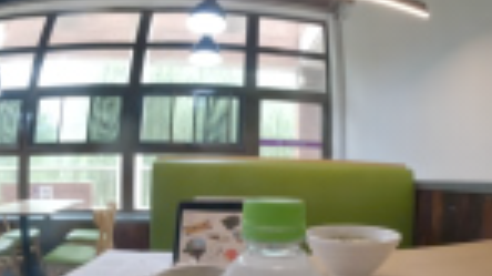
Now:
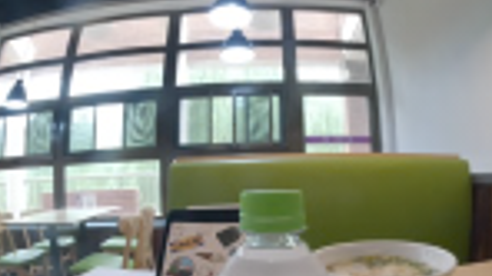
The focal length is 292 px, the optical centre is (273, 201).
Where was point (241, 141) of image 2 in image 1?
[199, 140]
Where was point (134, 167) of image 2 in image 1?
[96, 161]
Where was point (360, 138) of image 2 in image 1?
[312, 143]
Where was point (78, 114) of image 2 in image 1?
[45, 105]
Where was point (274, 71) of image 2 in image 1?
[234, 74]
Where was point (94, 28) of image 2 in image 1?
[67, 18]
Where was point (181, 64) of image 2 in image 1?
[146, 62]
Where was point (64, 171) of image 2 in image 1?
[29, 161]
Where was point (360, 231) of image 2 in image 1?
[318, 225]
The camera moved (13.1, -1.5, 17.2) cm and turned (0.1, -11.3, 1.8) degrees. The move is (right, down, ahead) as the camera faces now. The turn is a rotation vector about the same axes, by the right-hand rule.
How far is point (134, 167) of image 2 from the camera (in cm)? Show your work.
Same point in image 1: (96, 161)
Lens distortion: too large to triangulate
Estimated depth ≈ 287.5 cm
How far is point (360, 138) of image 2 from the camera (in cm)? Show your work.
Same point in image 1: (312, 143)
Lens distortion: too large to triangulate
Estimated depth ≈ 311.9 cm
